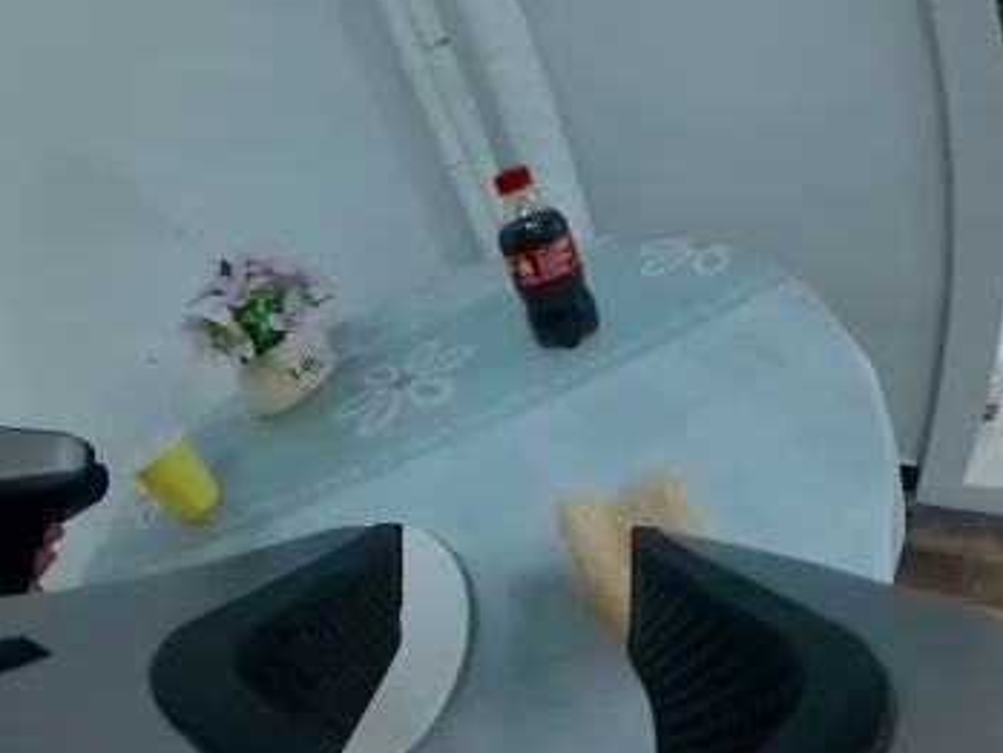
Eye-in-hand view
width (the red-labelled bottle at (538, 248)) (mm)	57
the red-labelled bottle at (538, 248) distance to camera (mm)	344
